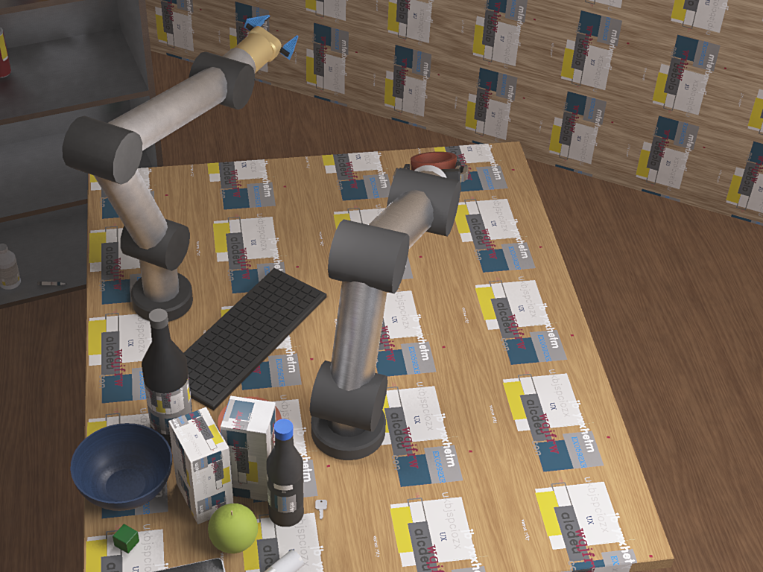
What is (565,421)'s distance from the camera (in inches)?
92.36

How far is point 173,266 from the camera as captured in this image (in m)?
2.405

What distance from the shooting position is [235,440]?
2091mm

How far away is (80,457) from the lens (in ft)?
7.176

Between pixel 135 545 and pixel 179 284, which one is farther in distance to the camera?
pixel 179 284

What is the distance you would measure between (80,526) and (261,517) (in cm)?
116.3

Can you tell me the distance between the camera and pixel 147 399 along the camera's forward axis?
86.67 inches

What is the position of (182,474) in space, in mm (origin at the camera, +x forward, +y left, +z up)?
(2134, 331, -315)

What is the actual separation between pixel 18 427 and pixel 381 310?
161.1 centimetres

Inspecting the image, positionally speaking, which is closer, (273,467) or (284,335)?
(273,467)

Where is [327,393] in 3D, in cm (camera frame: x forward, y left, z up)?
(219.6, 9.3, -18.5)

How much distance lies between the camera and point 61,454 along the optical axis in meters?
3.337

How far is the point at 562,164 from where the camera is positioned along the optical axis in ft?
13.913

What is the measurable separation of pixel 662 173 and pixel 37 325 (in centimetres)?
199.5

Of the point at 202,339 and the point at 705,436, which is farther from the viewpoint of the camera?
the point at 705,436

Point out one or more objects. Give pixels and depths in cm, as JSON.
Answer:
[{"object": "key", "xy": [321, 506], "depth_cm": 218.7}, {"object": "cube", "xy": [126, 538], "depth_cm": 209.8}]

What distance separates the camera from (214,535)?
2.078 m

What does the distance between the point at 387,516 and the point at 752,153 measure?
2.221m
